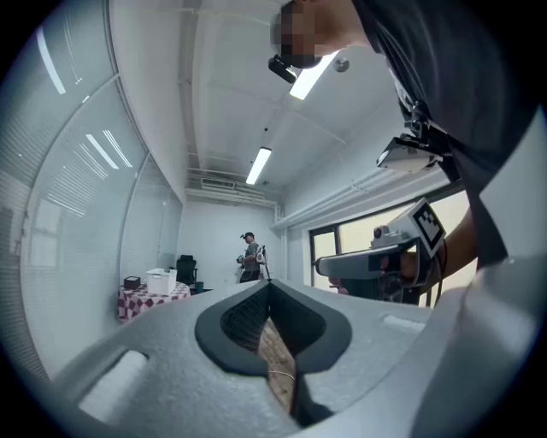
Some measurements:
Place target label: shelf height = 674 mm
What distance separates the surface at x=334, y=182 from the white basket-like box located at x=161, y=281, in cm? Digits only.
306
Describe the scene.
A fisheye view shows a white room with ceiling lights, glass panels on the left and windows on the right. A person in dark clothing leans in close on the right with a hand-held device, and another person stands near the far wall. A table with a checked cloth stands on the left, with a dark chair behind it.
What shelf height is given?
674 mm
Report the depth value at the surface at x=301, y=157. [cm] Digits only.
288
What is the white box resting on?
The white box is on a table covered with a patterned cloth.
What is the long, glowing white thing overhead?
It is a ceiling light, one of the tube-like lights in the room.
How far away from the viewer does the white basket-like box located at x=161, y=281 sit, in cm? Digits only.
94
